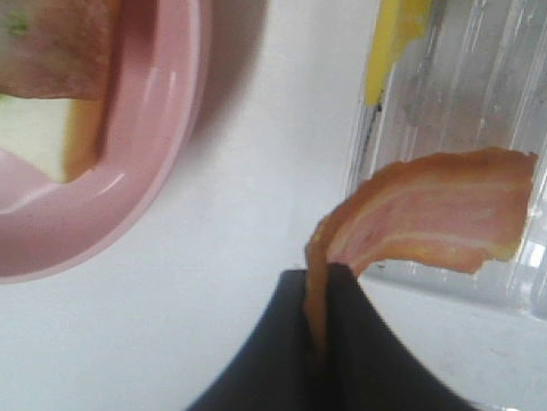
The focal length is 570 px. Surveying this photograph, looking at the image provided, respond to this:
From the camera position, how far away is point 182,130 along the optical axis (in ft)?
0.540

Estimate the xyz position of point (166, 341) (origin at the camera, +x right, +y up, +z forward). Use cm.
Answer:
(-4.4, -5.6, 24.6)

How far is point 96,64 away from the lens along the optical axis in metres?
0.170

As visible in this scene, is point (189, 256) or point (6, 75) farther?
point (189, 256)

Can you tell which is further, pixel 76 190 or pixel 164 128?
pixel 76 190

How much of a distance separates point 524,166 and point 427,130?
0.104ft

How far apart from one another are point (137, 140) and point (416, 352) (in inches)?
5.10

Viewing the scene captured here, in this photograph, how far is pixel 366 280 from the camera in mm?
212

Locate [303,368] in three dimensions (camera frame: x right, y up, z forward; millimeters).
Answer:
(5, -24, 86)

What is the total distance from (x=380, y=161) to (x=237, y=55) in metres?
0.059

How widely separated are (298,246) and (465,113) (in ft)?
0.251

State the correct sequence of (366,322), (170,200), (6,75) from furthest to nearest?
(170,200) > (6,75) > (366,322)

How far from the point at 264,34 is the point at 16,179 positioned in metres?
0.111

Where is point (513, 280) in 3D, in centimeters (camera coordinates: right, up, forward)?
(8.4, -2.6, 19.8)

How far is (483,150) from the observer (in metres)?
0.179

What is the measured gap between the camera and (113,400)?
0.874 ft

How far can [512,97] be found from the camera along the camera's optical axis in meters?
0.171

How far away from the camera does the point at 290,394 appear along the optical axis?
0.075m

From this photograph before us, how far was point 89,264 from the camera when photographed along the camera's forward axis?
23.8 cm

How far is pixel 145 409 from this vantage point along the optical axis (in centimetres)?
26.4

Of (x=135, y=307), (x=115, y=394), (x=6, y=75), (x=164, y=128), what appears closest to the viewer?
(x=6, y=75)

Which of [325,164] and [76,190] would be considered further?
[76,190]
